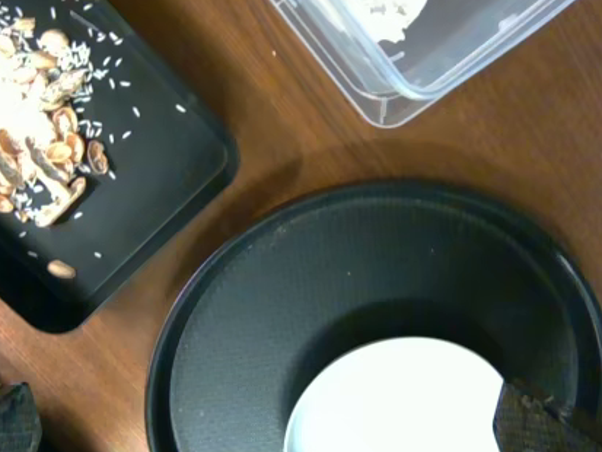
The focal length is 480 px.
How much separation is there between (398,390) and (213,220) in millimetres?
197

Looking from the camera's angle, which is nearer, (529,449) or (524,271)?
(529,449)

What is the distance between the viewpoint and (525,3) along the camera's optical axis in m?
0.34

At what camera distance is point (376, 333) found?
374 millimetres

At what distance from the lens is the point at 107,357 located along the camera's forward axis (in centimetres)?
35.5

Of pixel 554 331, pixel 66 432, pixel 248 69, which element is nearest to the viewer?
pixel 248 69

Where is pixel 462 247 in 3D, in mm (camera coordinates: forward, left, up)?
(366, -122, -16)

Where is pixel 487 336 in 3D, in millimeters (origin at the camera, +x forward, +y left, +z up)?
(384, -148, -88)

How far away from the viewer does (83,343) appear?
351 mm

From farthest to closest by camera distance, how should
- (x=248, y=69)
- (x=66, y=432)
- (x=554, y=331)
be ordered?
(x=554, y=331)
(x=66, y=432)
(x=248, y=69)

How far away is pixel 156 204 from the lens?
0.34 metres

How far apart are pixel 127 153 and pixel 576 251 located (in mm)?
348

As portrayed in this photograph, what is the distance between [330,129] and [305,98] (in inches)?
1.09

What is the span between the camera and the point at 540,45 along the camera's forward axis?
0.35 m

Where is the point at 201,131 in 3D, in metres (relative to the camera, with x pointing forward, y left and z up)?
(0.329, 0.070, 0.066)

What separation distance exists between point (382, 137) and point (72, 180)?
22.4 cm

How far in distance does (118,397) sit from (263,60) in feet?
0.91

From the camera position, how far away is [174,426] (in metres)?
0.37

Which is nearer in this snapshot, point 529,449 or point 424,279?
point 529,449

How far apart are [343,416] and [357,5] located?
0.30 metres

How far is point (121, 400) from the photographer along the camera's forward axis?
0.36 m

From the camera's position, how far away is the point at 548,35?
34.8 cm

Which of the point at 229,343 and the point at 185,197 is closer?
the point at 185,197
